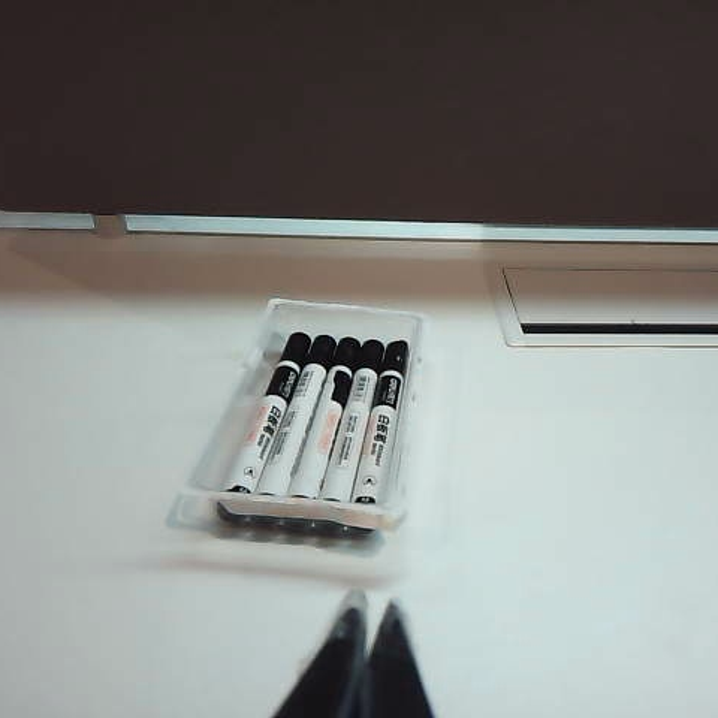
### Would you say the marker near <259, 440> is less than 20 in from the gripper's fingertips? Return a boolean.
true

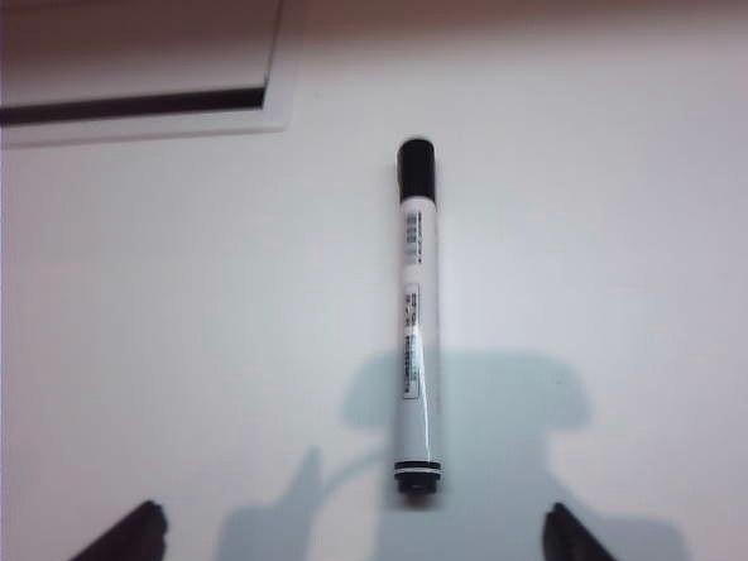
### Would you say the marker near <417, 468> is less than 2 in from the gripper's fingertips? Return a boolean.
false

